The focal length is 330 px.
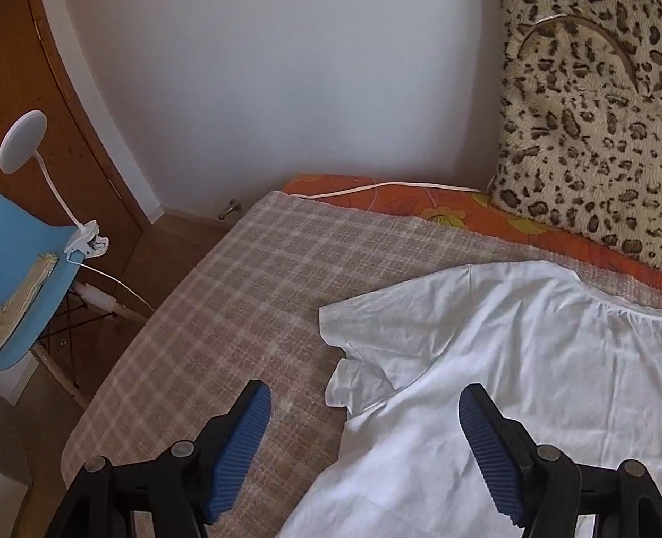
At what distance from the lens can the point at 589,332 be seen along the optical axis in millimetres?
225

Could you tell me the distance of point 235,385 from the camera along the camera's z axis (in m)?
0.305

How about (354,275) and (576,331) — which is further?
(354,275)

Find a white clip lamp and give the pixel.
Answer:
(22, 142)

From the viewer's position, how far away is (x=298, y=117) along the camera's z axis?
24.18 inches

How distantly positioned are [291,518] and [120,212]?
160.3 cm

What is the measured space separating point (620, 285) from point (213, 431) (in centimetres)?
37.3

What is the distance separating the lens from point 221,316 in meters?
0.381

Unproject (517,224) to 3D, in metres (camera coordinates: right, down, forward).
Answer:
(0.224, -0.059, 0.350)

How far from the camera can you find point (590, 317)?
0.234 metres

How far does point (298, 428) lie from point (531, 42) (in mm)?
458

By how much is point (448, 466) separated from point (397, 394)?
70 millimetres

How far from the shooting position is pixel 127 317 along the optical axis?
829 mm

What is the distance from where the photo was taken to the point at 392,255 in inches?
14.45

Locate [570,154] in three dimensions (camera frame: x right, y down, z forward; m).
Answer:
(0.262, -0.137, 0.279)

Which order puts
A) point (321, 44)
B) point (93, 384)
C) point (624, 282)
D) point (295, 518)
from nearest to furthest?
point (295, 518), point (624, 282), point (321, 44), point (93, 384)

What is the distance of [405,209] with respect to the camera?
422 mm

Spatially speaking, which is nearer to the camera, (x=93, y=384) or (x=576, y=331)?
(x=576, y=331)
